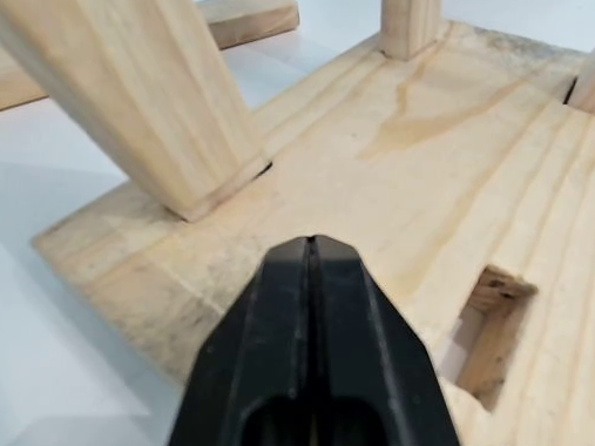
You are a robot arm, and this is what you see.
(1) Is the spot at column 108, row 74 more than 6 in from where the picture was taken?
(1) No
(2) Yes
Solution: 1
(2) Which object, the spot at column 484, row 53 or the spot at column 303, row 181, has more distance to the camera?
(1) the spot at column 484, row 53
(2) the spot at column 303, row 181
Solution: 1
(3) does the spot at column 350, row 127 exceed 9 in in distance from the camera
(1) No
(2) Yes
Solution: 1
